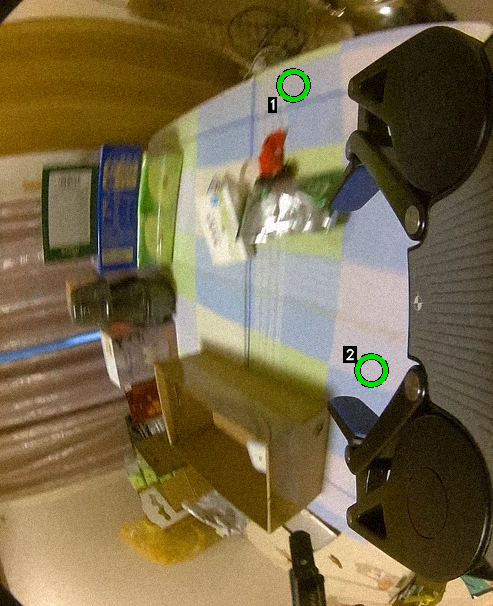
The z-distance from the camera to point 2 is 13.1 in.
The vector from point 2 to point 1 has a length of 16.5 in.
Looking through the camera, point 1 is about 12.9 in away.
